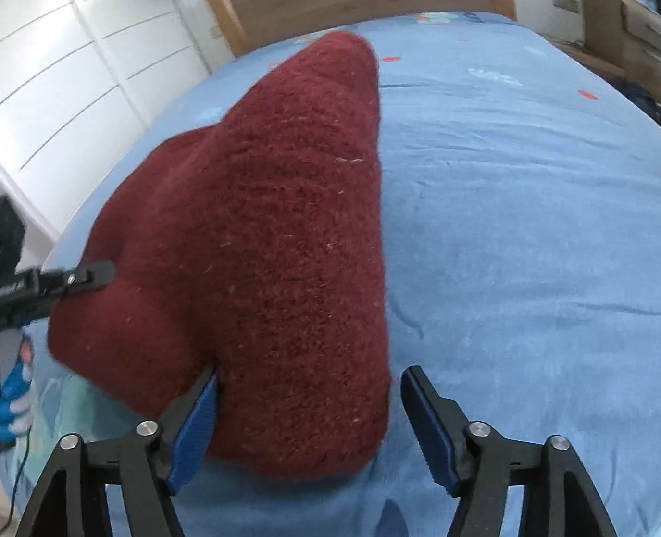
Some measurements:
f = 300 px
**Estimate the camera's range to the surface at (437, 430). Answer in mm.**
78 millimeters

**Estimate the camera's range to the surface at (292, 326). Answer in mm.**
104 millimeters

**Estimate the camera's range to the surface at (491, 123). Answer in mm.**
290 millimeters

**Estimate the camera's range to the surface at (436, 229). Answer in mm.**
199 millimeters

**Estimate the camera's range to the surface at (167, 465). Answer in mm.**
59 millimeters

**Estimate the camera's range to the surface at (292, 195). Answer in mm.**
106 millimeters

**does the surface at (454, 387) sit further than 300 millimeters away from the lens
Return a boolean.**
false

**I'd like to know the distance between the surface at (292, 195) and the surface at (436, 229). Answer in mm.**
127 millimeters

